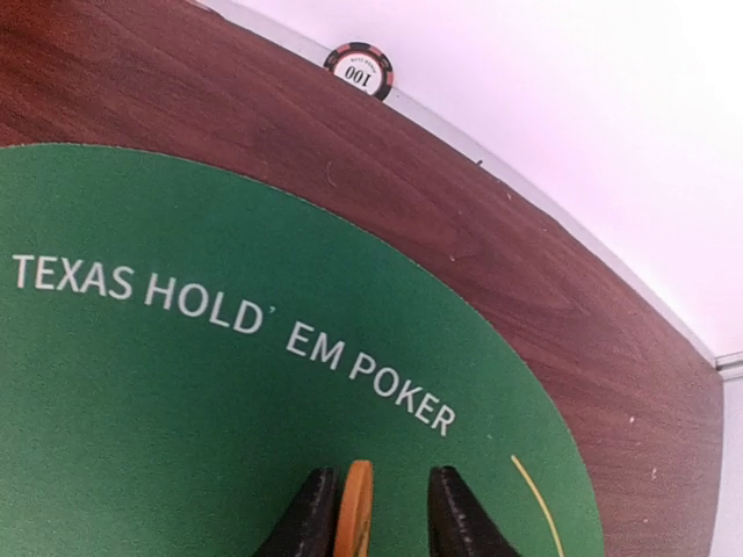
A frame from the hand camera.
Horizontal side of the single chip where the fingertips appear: right
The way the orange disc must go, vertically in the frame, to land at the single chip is up.
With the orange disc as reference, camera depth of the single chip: farther.
